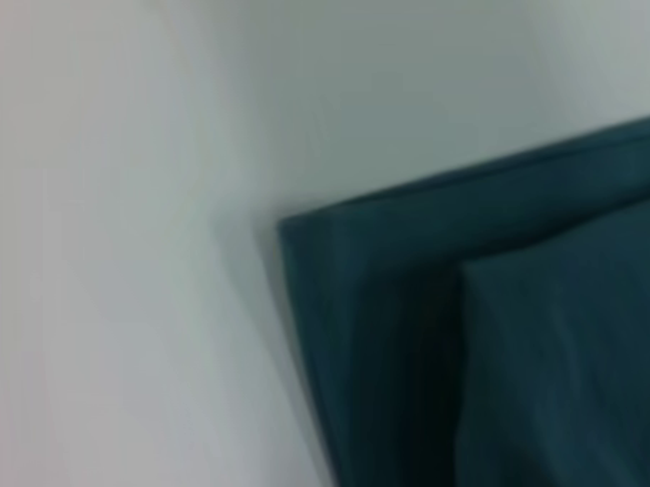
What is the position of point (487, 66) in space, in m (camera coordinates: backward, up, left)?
(-0.248, 0.050, -0.046)

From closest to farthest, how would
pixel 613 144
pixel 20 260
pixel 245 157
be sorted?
pixel 20 260 → pixel 245 157 → pixel 613 144

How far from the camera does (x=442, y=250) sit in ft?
0.72

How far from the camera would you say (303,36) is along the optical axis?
223 mm

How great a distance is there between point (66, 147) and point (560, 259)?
124 millimetres

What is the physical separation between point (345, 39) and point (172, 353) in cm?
9.5

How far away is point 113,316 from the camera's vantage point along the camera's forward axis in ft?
0.61

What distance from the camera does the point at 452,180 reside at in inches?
8.99

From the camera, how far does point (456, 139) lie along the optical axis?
236mm

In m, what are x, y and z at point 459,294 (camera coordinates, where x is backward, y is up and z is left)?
(-0.216, -0.013, -0.033)

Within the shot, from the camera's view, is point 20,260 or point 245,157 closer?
point 20,260

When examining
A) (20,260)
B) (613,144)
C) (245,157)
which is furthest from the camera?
(613,144)

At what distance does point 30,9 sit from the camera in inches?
7.69

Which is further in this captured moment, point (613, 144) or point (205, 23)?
point (613, 144)

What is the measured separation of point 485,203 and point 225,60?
7.7 centimetres

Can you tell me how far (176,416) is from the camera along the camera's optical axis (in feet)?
0.62

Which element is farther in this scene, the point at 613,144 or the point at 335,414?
the point at 613,144

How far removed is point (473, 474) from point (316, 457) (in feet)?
0.12

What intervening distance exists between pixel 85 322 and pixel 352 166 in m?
0.08

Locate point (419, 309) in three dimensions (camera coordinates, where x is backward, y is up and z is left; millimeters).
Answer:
(-214, -16, -23)

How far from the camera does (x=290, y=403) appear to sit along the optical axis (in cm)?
20.0

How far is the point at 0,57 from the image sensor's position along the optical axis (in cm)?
19.0

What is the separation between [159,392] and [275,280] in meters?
0.04
